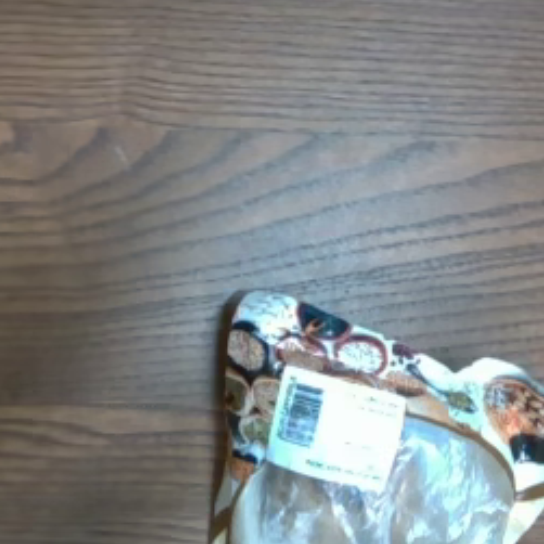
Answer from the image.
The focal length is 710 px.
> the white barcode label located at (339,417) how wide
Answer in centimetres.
Approx. 4.8 centimeters.
